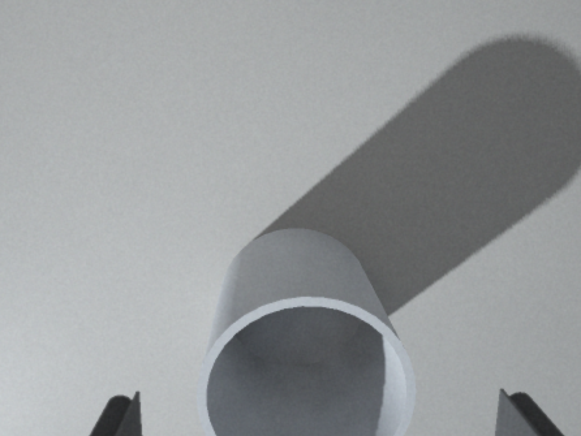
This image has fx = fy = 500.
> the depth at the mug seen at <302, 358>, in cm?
23.7 cm.
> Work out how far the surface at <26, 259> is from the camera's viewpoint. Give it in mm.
Roughly 224 mm.
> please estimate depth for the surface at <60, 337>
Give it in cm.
Approximately 23.4 cm.
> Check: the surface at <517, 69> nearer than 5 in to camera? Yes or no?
No.
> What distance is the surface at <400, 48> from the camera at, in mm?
The camera is 208 mm from the surface at <400, 48>.
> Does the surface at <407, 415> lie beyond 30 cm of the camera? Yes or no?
No.
